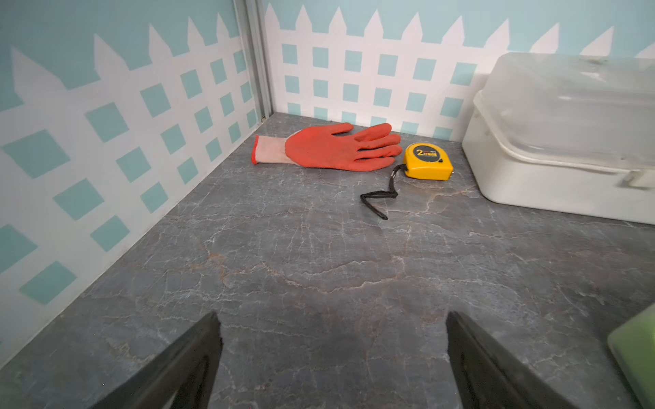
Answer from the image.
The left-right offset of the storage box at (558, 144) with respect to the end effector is 22.4 centimetres to the right.
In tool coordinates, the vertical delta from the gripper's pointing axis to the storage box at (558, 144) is 3.1 centimetres up.
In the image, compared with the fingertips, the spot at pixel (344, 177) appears higher.
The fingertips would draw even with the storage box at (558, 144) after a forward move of 16.1 centimetres.
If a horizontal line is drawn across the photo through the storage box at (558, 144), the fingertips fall below it.
